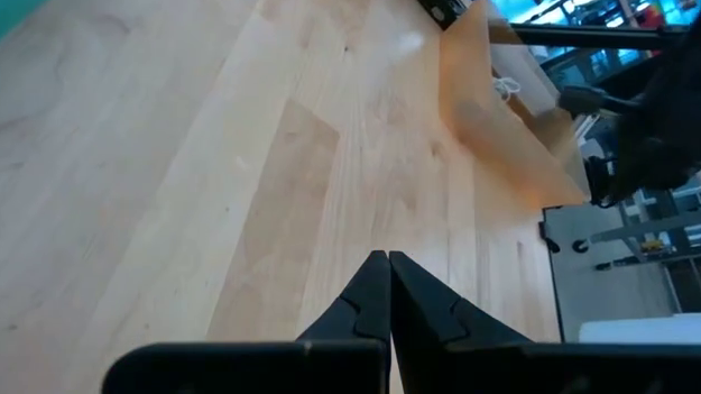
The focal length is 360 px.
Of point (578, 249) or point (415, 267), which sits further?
point (578, 249)

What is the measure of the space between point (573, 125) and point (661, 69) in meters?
0.267

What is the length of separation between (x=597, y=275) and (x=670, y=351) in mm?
3911

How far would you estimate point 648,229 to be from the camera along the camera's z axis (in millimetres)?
2894

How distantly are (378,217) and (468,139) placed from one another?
0.615 ft

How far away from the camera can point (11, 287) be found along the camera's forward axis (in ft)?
0.432

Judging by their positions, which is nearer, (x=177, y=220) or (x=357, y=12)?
(x=177, y=220)

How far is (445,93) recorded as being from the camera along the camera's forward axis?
0.414m

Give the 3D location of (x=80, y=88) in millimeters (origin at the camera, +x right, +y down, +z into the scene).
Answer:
(-126, -51, 168)

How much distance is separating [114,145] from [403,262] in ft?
0.495

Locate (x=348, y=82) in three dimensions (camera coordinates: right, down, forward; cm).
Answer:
(-0.2, -9.7, 31.0)

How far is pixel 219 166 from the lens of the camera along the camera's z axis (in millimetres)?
203

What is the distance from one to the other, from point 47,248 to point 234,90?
13.1 centimetres

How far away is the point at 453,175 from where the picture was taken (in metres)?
0.384

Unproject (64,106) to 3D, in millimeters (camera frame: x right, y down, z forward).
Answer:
(-128, -41, 161)

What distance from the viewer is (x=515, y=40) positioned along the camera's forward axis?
50.5 cm

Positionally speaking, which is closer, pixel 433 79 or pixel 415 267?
pixel 415 267

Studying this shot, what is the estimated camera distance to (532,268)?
0.446m

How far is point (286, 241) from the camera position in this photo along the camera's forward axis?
21.8 cm

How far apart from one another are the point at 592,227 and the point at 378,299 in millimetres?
3949

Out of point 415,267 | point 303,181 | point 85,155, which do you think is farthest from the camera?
point 303,181

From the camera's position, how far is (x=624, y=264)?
3.320m

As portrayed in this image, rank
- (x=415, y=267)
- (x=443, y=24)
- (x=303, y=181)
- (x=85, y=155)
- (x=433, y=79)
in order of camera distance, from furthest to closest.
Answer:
(x=443, y=24) → (x=433, y=79) → (x=303, y=181) → (x=85, y=155) → (x=415, y=267)
